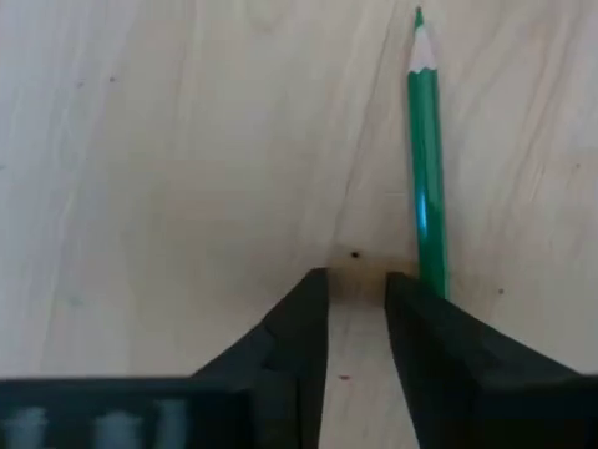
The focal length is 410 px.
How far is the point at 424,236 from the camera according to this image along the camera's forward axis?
77 mm

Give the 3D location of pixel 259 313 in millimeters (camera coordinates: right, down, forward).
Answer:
(-8, 18, 84)

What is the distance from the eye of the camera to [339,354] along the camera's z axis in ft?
0.28

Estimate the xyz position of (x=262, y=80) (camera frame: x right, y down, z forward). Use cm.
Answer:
(-0.7, -2.6, 7.3)

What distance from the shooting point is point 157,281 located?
0.08 m

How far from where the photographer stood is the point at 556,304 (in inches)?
3.09

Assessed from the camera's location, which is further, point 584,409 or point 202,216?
point 202,216

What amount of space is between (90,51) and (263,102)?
0.106 ft

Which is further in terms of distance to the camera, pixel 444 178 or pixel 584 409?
pixel 444 178

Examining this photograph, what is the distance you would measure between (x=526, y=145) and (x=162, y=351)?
0.275 ft

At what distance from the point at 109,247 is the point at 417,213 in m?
0.06

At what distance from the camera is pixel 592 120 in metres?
0.07

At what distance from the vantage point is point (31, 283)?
86 mm

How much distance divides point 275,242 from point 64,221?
0.138 ft

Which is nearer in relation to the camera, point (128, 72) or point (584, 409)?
point (584, 409)

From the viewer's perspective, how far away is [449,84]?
71 mm

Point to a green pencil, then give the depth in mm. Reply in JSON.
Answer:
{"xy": [426, 162], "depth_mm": 73}

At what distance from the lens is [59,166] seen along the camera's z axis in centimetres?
8.0
